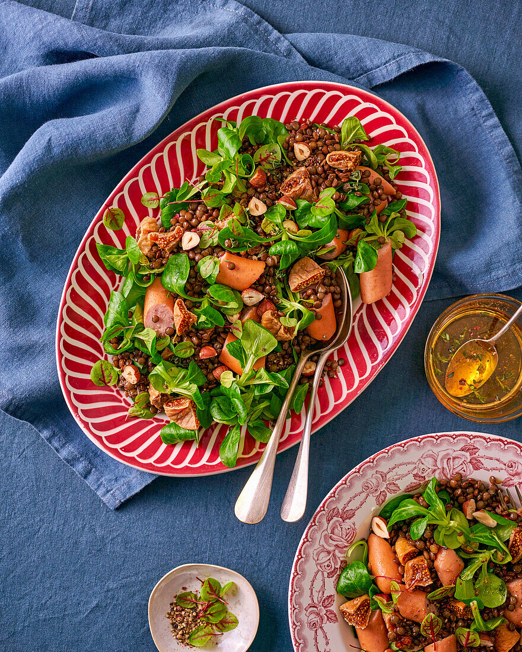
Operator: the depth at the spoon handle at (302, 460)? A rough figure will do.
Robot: roughly 47cm
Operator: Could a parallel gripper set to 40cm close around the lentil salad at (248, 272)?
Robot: yes
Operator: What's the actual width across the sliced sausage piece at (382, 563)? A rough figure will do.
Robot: roughly 2cm
